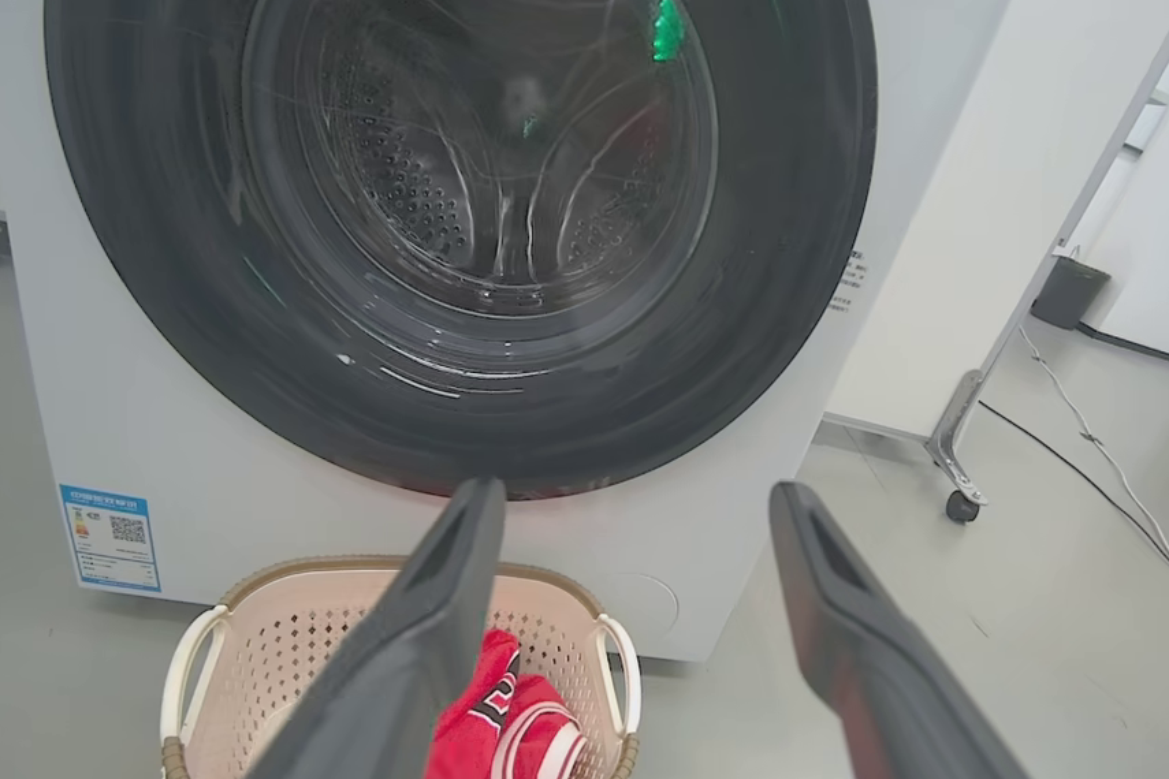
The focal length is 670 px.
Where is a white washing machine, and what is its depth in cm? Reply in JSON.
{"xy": [468, 172], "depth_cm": 45.2}
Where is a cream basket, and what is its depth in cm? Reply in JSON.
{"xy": [274, 630], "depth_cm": 49.4}
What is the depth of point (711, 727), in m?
0.663
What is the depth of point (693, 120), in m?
0.418
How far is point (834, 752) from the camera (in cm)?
67.8
